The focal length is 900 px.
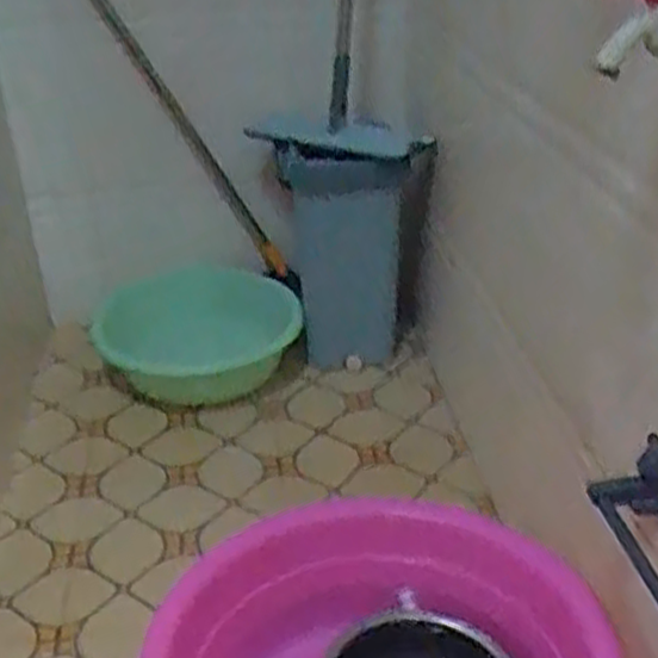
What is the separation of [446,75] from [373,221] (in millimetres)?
257

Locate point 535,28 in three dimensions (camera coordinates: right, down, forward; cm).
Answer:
(25.4, -36.9, 110.7)

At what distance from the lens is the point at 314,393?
143.7cm

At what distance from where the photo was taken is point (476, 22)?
1189 mm

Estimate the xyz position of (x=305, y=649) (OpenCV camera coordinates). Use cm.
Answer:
(-2.5, 34.8, 96.4)

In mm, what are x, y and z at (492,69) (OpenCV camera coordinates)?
(219, -346, 1205)

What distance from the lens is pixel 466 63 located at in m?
1.233

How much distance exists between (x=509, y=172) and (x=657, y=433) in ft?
2.029

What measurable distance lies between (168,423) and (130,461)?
89 mm

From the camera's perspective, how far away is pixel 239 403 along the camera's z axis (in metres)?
1.431

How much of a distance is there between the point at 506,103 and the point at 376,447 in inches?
20.51

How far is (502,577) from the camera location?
0.991m

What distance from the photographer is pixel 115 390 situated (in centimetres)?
147.1

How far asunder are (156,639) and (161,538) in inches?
14.09

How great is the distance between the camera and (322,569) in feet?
3.249

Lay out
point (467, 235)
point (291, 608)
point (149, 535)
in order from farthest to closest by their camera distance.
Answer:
point (467, 235) > point (149, 535) > point (291, 608)

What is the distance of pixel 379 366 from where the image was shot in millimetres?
1533

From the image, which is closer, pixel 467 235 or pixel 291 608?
pixel 291 608

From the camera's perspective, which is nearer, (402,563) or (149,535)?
(402,563)

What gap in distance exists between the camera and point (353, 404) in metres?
1.433

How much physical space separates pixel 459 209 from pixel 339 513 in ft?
1.924

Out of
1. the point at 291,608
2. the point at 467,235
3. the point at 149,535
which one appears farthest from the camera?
the point at 467,235

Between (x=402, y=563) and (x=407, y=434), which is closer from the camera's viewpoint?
(x=402, y=563)
